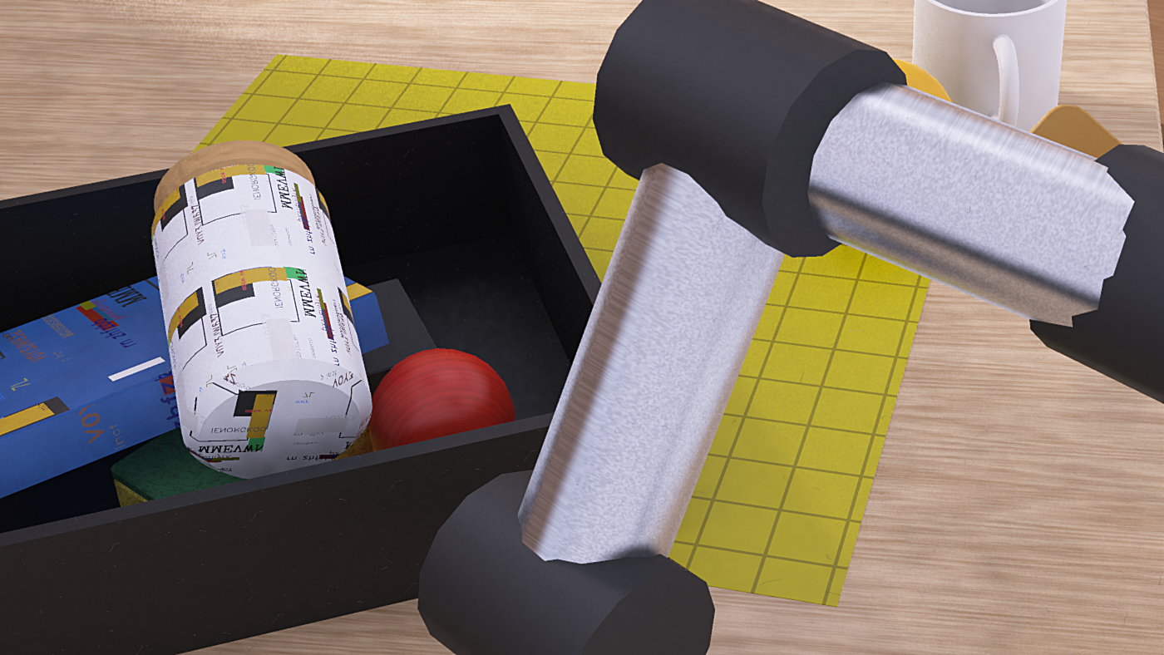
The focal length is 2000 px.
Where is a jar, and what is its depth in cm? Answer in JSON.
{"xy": [256, 312], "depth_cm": 80.0}
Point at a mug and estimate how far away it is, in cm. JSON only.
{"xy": [993, 54], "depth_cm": 105.8}
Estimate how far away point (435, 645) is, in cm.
81.0
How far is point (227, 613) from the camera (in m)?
0.810
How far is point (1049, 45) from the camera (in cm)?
106.7
